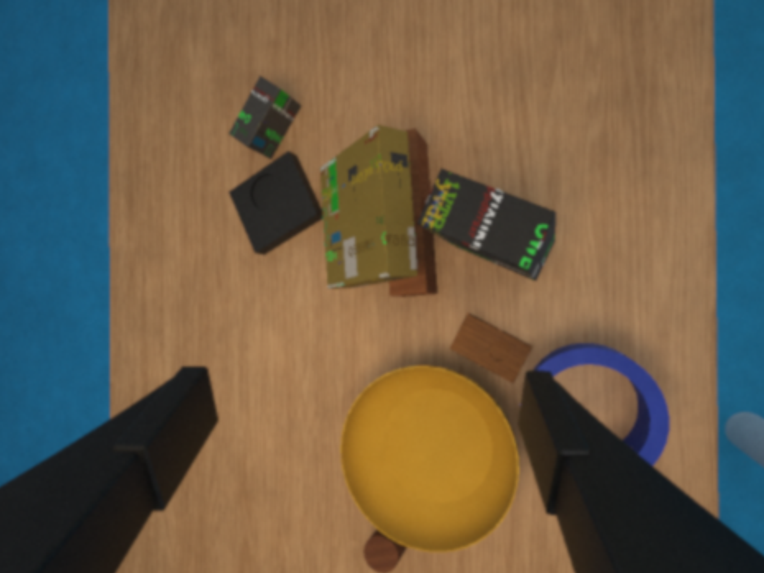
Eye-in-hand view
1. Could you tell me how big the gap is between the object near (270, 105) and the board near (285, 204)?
0.012 m.
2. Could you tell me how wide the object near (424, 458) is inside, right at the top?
0.147 m.
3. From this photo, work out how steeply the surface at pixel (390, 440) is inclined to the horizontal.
2 degrees.
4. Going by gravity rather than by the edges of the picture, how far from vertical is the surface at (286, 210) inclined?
89 degrees.
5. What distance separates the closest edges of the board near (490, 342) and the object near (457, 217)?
0.048 m.
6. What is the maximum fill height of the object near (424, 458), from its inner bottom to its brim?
0.036 m.
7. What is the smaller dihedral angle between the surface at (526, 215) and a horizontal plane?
0 degrees.
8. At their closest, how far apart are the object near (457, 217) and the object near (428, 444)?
0.092 m.
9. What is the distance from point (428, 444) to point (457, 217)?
0.216 m.
